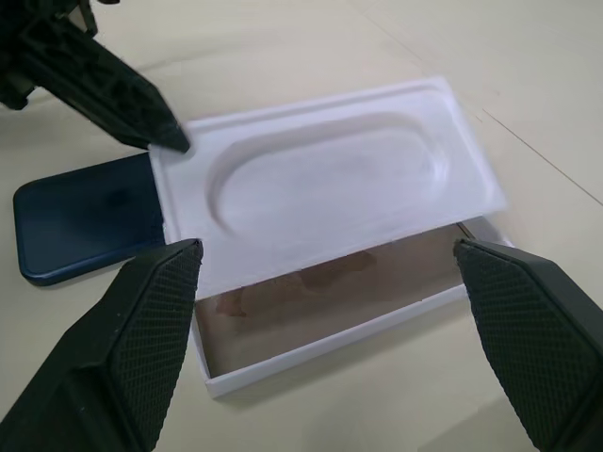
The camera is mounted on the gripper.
> Would a 1.3 in slot accommodate the lid @ column 287, row 188 widthwise?
No.
> Could you tell me how long the lid @ column 287, row 188 is in the real world (inches)?
6.5
